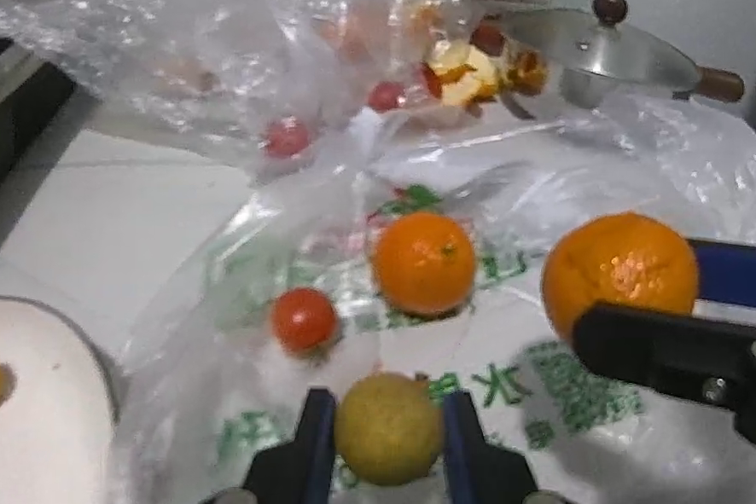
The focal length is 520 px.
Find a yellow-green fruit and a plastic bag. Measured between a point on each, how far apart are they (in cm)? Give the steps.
Yellow-green fruit: pixel (388, 441), depth ≈ 10.7 cm
Plastic bag: pixel (559, 409), depth ≈ 20.2 cm
Offset in the image plane ≈ 7.4 cm
Depth offset = 20.2 - 10.7 = 9.5 cm
Distance = sqrt(offset in the image plane^2 + depth offset^2) = sqrt(7.4^2 + 9.5^2) = 12.0 cm
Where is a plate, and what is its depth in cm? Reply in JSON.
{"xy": [29, 477], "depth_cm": 15.8}
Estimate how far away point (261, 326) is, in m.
0.22
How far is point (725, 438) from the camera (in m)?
0.19
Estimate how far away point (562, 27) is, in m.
0.35
